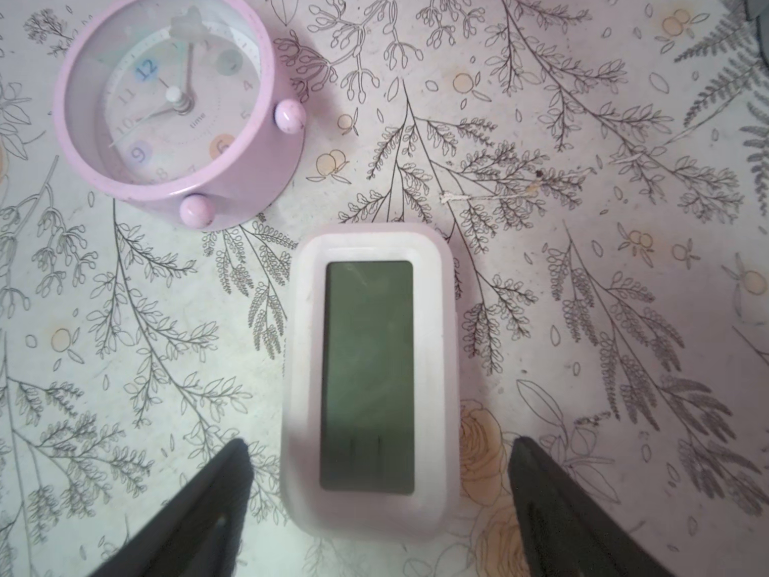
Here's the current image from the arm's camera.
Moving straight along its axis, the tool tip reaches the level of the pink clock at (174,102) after 8 cm.
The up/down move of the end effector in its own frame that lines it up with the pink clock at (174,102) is 8 cm up.
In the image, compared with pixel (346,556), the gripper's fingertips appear higher.
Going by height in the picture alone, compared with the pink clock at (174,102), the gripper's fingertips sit lower.
